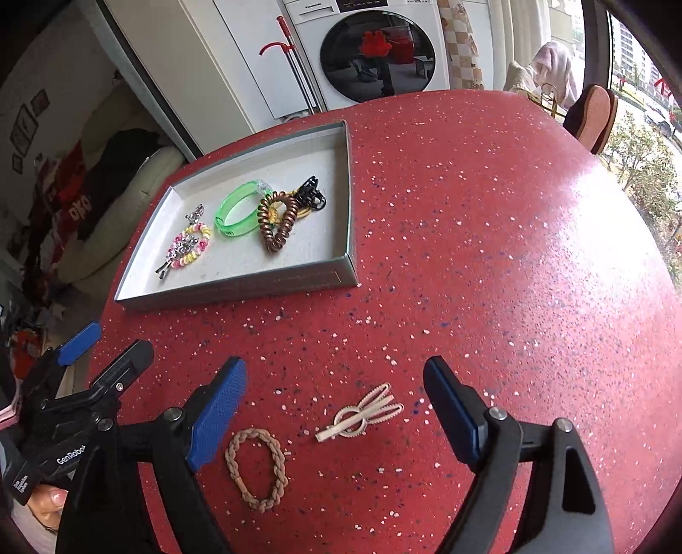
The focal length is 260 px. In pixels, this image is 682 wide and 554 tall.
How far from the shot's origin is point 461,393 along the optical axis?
0.261ft

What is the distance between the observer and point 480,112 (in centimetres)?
26.8

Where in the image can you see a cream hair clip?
[362,416]

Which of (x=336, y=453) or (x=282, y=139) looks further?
(x=282, y=139)

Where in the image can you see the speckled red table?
[489, 255]

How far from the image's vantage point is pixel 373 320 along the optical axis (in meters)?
0.17

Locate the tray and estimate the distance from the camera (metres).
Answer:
(239,285), 0.193 metres

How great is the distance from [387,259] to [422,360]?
8.1 cm

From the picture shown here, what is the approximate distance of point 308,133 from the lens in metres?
0.28

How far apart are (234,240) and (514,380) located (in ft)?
0.89

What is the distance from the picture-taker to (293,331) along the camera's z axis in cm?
18.9

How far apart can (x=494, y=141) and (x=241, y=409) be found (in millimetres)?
376

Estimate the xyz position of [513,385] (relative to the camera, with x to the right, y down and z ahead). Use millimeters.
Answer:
(110, 58, 126)

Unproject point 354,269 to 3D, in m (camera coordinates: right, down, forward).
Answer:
(0.013, -0.014, 0.176)

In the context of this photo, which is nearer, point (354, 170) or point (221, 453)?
point (221, 453)

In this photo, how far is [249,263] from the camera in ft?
0.76

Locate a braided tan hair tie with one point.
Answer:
(255, 434)

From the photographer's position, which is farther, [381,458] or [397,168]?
[397,168]

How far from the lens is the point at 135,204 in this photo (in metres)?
0.70

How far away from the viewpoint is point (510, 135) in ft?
0.75

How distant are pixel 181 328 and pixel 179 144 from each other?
41.34 inches
